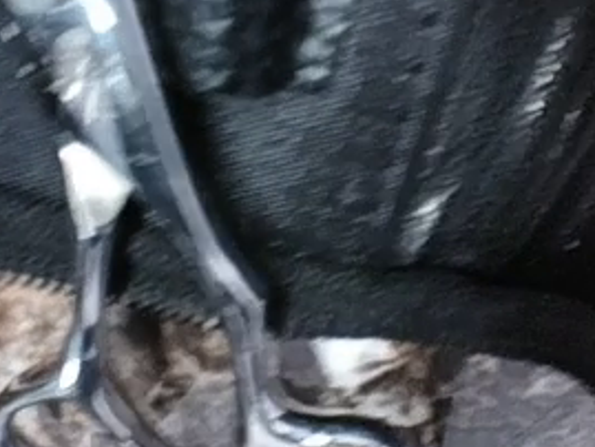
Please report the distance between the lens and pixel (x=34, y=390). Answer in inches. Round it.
4 inches
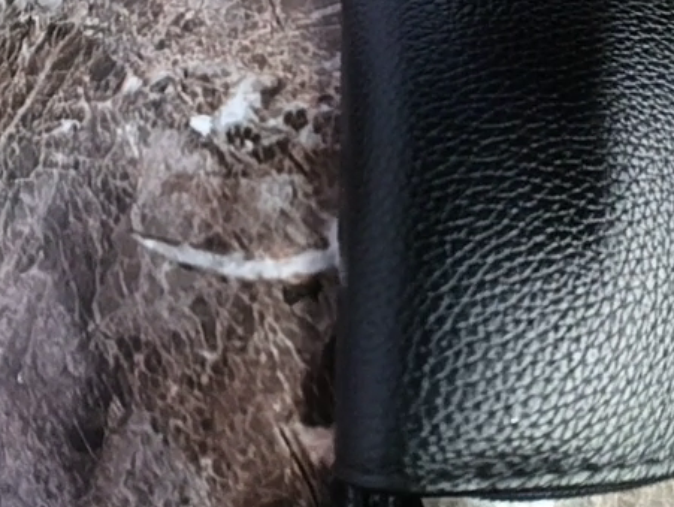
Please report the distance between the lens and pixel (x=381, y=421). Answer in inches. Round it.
3 inches
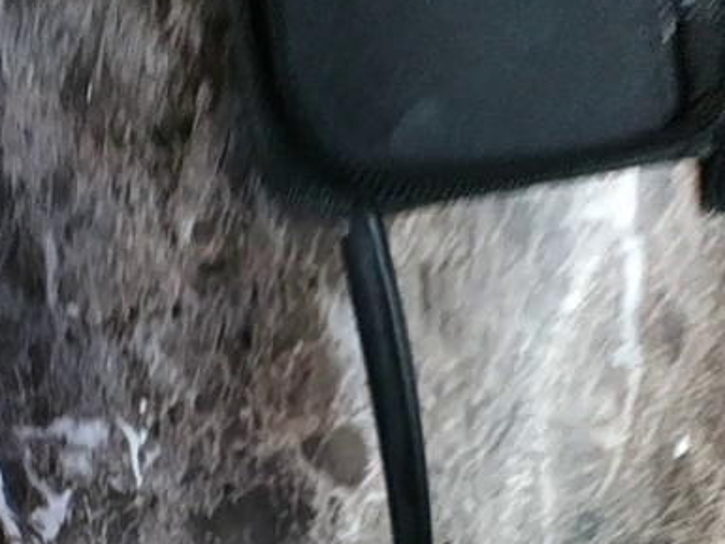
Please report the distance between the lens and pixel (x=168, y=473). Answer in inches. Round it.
6 inches
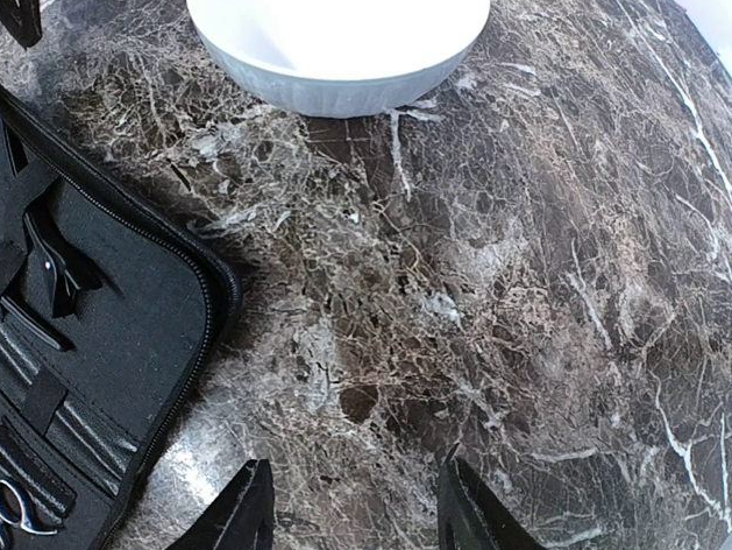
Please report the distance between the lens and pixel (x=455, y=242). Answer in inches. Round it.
7 inches
